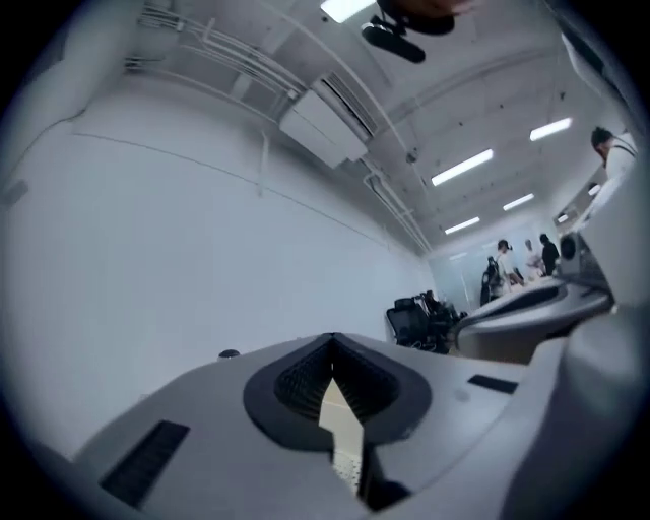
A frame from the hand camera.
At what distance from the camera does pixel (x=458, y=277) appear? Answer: 453 centimetres
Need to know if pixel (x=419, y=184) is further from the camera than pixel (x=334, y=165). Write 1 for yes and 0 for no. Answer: 1
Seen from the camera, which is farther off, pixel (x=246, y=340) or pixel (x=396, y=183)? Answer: pixel (x=396, y=183)
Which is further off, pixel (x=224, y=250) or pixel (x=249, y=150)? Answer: pixel (x=249, y=150)
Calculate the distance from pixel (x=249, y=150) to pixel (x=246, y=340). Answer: 154 centimetres
